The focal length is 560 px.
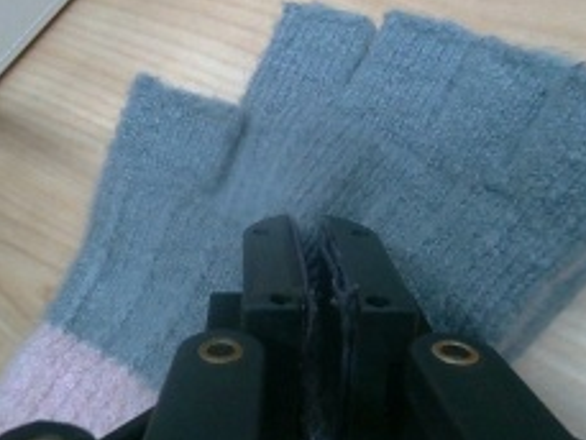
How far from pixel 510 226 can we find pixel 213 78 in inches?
5.14

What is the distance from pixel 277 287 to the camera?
77mm

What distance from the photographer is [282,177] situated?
0.110m

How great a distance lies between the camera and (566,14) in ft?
0.636

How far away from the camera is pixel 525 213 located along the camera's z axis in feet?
0.331

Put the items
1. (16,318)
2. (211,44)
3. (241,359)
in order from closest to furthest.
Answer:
(241,359) < (16,318) < (211,44)

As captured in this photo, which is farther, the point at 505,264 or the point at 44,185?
the point at 44,185

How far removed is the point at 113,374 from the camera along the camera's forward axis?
4.05 inches

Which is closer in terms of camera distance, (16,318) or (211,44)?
(16,318)

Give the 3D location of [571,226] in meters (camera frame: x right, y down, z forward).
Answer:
(0.048, 0.001, 0.100)

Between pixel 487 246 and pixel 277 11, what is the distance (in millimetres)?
144

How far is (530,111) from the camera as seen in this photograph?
0.339 feet

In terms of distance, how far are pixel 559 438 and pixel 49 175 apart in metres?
0.177

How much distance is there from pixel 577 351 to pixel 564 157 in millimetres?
65

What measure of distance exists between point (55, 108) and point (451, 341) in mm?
180

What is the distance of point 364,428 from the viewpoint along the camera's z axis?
0.248ft

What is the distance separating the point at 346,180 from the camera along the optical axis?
0.109m

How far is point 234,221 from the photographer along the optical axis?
0.107m

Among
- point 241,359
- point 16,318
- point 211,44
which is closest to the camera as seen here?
point 241,359

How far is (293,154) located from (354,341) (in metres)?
0.047

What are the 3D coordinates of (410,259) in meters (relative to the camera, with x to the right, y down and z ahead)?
(0.021, 0.007, 0.104)

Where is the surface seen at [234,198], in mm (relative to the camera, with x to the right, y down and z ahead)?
(-12, -4, 109)

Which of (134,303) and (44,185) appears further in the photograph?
(44,185)
